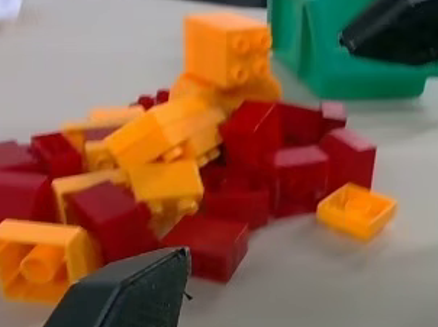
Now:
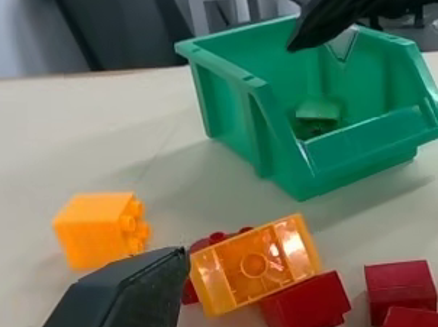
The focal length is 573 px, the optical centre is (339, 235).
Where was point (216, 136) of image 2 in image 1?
[274, 51]
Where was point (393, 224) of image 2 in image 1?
[386, 127]
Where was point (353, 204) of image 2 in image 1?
[361, 111]
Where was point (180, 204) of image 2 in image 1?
hidden
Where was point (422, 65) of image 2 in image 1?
out of view
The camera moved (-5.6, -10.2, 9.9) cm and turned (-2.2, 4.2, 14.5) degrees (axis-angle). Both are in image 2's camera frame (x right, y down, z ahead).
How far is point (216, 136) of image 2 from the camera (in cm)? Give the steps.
In image 1: (274, 51)
Lens distortion: small
With the camera's turn undone = (274, 51) rotated by (2.2, -4.2, -14.5) degrees = (182, 52)
Shift in y = 52 − 136 = -84 px
Pixels from centre = 52 − 235 = -183 px
Depth = (focal length × move down − pixels from centre × move ahead) ÷ shift = (573 × (-10.2) − (-183) × 9.9) ÷ (-84) = (-5844.6 − (-1811.7)) ÷ (-84) = -4032.9 ÷ (-84) = 48.0 cm
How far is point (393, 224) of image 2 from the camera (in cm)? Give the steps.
In image 1: (386, 127)
Lens distortion: small
With the camera's turn undone = (386, 127) rotated by (2.2, -4.2, -14.5) degrees = (313, 101)
Shift in y = 101 − 224 = -123 px
Pixels from centre = 101 − 235 = -134 px
Depth = (focal length × move down − pixels from centre × move ahead) ÷ shift = (573 × (-10.2) − (-134) × 9.9) ÷ (-123) = (-5844.6 − (-1326.6)) ÷ (-123) = -4518 ÷ (-123) = 36.7 cm
